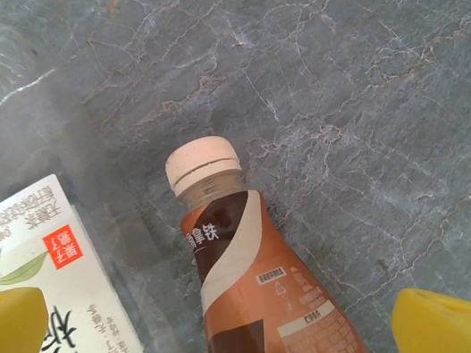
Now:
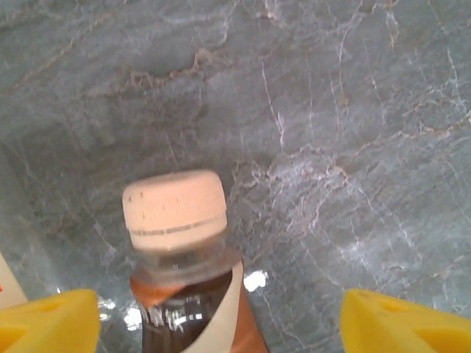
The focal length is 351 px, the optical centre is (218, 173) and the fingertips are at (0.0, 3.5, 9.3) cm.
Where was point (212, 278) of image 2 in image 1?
[231, 194]
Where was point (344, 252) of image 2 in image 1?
[365, 193]
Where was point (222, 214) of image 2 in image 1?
[233, 158]
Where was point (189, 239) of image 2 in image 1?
[209, 173]
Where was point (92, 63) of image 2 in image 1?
[138, 105]
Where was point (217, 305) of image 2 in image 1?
[241, 213]
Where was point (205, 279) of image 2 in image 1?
[226, 195]
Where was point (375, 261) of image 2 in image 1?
[399, 195]
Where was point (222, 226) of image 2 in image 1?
[235, 166]
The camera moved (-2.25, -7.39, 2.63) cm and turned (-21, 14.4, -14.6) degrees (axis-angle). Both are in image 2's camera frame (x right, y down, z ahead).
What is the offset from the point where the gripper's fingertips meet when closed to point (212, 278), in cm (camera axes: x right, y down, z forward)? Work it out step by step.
Same point in image 1: (231, 194)
Lens distortion: small
Corrected for the turn = (231, 194) rotated by (21, -14.4, 14.6) degrees = (151, 52)
Disparity in y = 52 - 278 = -226 px
Pixels from centre = 52 - 173 = -121 px
Depth = (focal length * move down - pixels from centre * move ahead) / disparity = (351 * (-7.39) - (-121) * 2.63) / (-226) = (-2593.89 - (-318.23)) / (-226) = -2275.66 / (-226) = 10.1 cm
Right of the camera = (x - centre x) * depth / focal length = (212 - 218) * 10.1 / 351 = -0.2 cm
Down from the camera = (y - centre y) * depth / focal length = (278 - 173) * 10.1 / 351 = 3.0 cm
Offset = (right, down, depth) - fingertips = (-0.2, 3.0, 10.1) - (0.0, 3.5, 9.3) = (-0.2, -0.5, 0.8) cm
Would closing now pinch that exact spot? maybe
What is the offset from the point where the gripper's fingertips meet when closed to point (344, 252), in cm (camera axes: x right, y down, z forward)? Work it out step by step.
Same point in image 1: (365, 193)
Lens distortion: small
Corrected for the turn = (365, 193) rotated by (21, -14.4, 14.6) degrees = (279, 90)
Disparity in y = 90 - 252 = -162 px
Pixels from centre = 90 - 173 = -83 px
Depth = (focal length * move down - pixels from centre * move ahead) / disparity = (351 * (-7.39) - (-83) * 2.63) / (-162) = (-2593.89 - (-218.29)) / (-162) = -2375.6 / (-162) = 14.7 cm
Right of the camera = (x - centre x) * depth / focal length = (344 - 218) * 14.7 / 351 = 5.3 cm
Down from the camera = (y - centre y) * depth / focal length = (252 - 173) * 14.7 / 351 = 3.3 cm
Offset = (right, down, depth) - fingertips = (5.3, 3.3, 14.7) - (0.0, 3.5, 9.3) = (5.3, -0.2, 5.4) cm
Would closing now pinch that exact spot? no
